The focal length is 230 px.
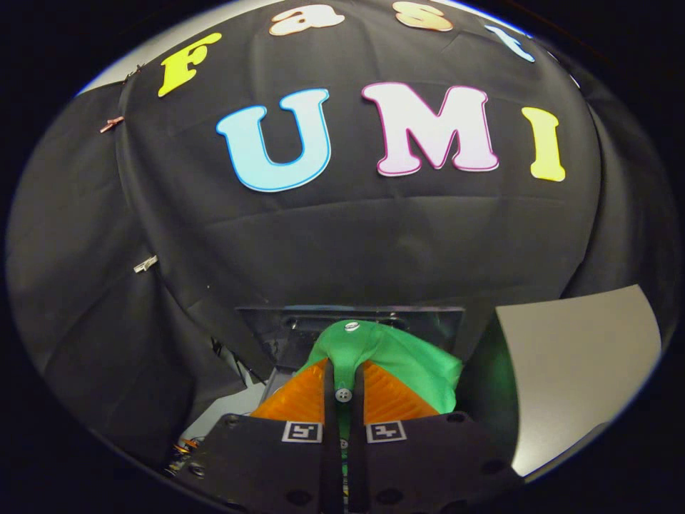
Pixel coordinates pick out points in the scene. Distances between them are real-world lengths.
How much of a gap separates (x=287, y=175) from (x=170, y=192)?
42.1cm

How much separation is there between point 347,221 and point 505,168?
50.4 centimetres

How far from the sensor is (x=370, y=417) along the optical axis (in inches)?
2.80

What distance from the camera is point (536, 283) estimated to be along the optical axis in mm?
684

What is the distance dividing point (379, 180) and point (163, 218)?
28.66 inches

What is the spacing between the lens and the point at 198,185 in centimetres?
57.7

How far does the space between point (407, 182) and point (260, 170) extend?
385 millimetres

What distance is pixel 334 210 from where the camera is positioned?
2.004 feet

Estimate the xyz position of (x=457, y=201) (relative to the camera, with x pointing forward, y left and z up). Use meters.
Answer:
(0.577, -0.315, 0.179)

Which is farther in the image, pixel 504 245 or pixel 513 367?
pixel 504 245

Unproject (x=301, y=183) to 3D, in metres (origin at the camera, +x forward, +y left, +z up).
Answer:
(0.576, 0.107, 0.219)

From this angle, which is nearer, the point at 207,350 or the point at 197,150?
the point at 197,150

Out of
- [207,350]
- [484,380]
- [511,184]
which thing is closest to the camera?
[484,380]

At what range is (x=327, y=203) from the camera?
0.602 metres

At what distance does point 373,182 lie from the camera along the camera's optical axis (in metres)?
0.568

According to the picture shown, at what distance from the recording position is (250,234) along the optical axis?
654 millimetres

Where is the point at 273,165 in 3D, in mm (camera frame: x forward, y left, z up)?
(551, 180, 274)

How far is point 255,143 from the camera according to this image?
20.44 inches

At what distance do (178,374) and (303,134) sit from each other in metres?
1.208

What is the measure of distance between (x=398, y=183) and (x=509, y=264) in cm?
50.1

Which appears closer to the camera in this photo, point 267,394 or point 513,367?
point 513,367

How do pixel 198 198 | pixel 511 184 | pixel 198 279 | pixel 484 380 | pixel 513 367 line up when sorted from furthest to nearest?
pixel 198 279 > pixel 198 198 > pixel 511 184 > pixel 484 380 > pixel 513 367

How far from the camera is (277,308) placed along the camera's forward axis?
0.333 meters
